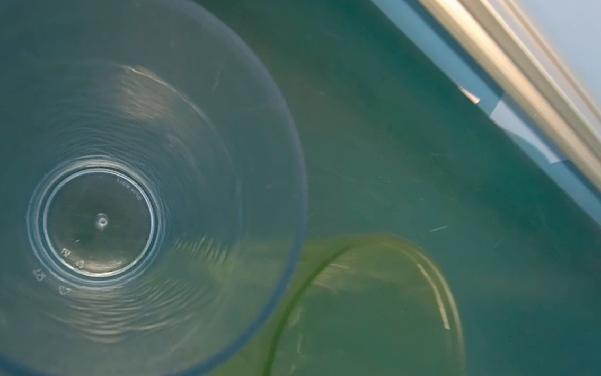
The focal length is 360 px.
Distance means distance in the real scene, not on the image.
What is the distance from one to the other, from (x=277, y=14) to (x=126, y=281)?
0.201 m

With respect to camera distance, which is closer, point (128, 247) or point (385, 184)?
point (128, 247)

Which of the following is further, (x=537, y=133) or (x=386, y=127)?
(x=537, y=133)

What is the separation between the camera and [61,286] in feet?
0.562

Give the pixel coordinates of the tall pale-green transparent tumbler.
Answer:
(363,367)

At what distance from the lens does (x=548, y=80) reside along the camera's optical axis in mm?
314

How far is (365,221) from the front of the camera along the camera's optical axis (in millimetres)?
294

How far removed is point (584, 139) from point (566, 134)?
1.9 cm

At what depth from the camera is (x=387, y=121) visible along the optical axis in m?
0.321

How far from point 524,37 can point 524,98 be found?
0.050 meters

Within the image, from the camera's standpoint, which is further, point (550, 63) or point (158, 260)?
point (550, 63)

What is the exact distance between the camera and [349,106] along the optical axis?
11.73 inches

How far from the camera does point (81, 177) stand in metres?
0.183

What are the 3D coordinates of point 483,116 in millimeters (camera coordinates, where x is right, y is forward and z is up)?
(188, 400, 66)

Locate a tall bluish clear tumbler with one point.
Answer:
(93,178)

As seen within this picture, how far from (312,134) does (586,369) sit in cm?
48.2

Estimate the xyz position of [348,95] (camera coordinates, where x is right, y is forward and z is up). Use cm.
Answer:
(3.7, 29.9, 6.8)

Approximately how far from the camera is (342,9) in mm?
304

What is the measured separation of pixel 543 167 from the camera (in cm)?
45.5
